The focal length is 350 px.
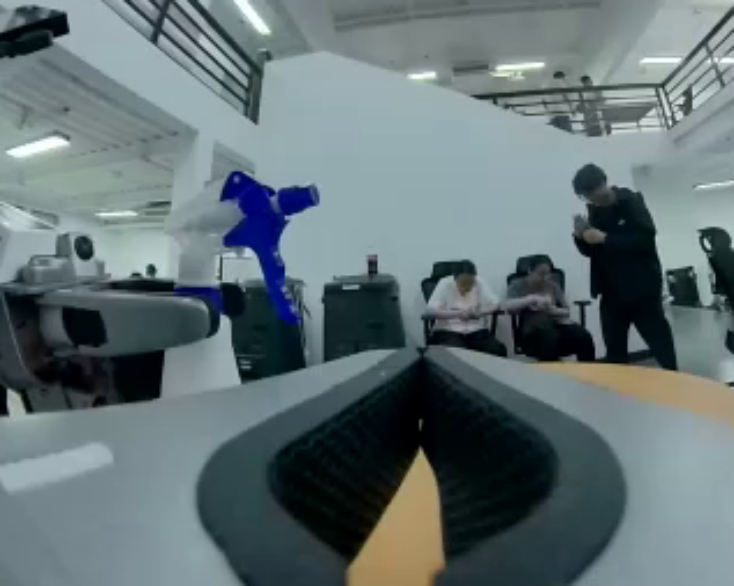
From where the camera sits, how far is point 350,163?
115.54 inches

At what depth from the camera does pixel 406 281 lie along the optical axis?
279.6cm

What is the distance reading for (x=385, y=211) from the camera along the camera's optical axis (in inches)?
112.25

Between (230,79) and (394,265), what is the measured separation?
256.7 cm

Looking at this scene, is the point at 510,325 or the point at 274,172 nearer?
the point at 510,325

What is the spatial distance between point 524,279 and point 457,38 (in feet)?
15.486

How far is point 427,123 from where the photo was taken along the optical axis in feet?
9.191

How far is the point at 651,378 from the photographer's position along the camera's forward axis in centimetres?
63.7

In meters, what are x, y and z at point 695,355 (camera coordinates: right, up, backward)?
(2.557, -0.701, -2.165)

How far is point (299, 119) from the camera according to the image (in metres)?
3.083

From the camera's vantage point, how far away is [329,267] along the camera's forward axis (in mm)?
2922

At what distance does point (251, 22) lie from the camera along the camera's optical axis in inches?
167.51

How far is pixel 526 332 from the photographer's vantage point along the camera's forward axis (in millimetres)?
2176

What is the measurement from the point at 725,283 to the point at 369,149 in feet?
9.273

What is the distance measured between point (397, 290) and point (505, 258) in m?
0.955

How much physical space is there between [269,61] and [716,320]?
565.7 cm

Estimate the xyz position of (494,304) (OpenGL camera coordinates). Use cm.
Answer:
(84.1, -10.3, -228.8)

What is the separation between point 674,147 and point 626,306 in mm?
3315

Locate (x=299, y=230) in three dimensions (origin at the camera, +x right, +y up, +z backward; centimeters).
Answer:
(-58.1, 51.4, -299.7)

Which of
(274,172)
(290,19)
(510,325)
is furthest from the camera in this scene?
(290,19)

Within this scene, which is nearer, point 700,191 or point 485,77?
point 700,191

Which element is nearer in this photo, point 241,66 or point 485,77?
point 241,66

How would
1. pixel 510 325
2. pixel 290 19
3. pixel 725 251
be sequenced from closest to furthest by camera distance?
pixel 725 251
pixel 510 325
pixel 290 19
